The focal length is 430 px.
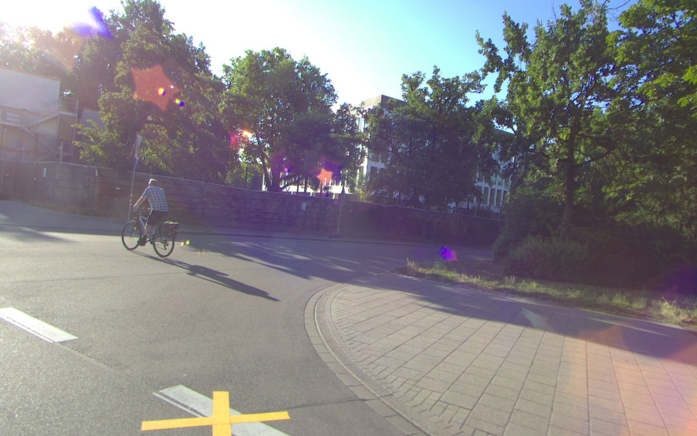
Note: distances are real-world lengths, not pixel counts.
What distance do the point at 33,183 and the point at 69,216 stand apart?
5.78m

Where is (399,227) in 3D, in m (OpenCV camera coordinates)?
(3.67, 0.69, 30.71)

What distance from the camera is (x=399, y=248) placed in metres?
25.2

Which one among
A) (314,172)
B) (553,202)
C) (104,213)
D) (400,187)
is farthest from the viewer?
(400,187)

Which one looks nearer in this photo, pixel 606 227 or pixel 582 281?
pixel 582 281

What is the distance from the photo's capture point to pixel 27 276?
23.1 ft

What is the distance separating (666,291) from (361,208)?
18.1 meters

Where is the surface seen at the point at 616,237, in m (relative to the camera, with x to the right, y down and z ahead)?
(9.20, 0.64, 14.47)

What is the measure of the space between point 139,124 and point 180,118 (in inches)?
97.9

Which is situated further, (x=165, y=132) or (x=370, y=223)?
(x=370, y=223)

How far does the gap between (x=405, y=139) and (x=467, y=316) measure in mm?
25444

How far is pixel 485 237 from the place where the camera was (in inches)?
1367

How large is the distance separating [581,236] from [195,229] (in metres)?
16.5

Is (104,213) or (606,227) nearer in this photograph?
(606,227)

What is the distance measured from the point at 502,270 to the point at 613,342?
972cm

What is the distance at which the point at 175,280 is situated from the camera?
8070mm

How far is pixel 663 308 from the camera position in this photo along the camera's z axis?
398 inches

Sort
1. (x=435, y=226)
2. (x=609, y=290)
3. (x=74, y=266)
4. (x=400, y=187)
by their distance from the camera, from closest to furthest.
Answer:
1. (x=74, y=266)
2. (x=609, y=290)
3. (x=435, y=226)
4. (x=400, y=187)

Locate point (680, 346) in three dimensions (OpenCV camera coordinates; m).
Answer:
(5.32, 1.98, 6.70)

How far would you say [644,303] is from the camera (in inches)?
412

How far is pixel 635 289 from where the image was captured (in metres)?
13.6

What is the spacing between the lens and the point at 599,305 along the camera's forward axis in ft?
33.6

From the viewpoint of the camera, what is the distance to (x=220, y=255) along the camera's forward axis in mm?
12691
